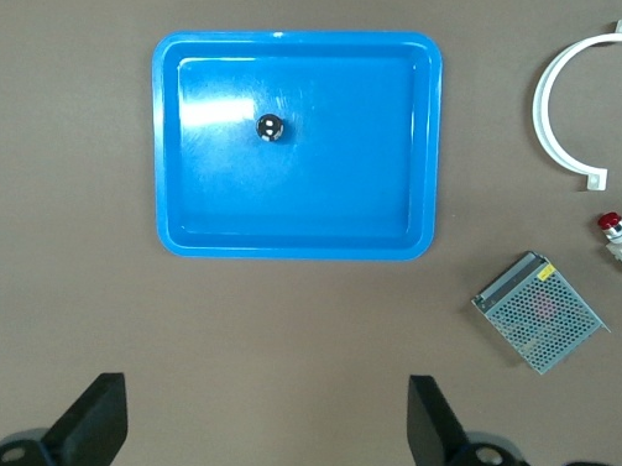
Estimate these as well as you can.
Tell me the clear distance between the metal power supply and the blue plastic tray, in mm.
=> 93
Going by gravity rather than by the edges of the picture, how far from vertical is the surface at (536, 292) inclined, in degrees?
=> 87
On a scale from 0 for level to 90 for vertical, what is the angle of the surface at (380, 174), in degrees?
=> 0
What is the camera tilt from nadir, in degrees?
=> 11
